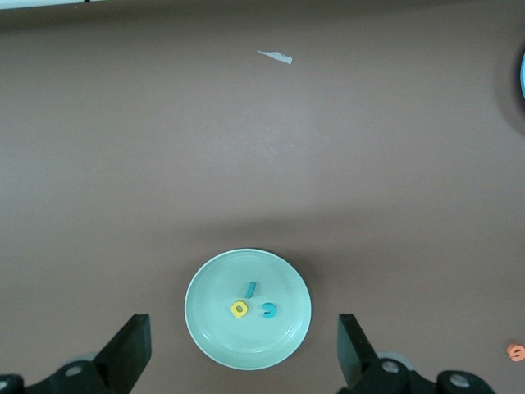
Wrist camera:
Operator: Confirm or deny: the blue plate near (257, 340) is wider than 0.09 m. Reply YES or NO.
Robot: YES.
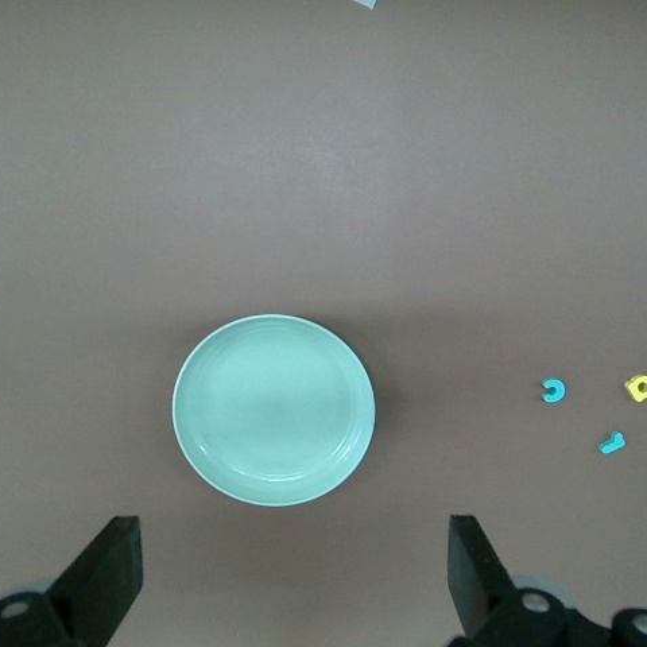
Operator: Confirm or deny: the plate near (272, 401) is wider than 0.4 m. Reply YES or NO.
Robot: NO.
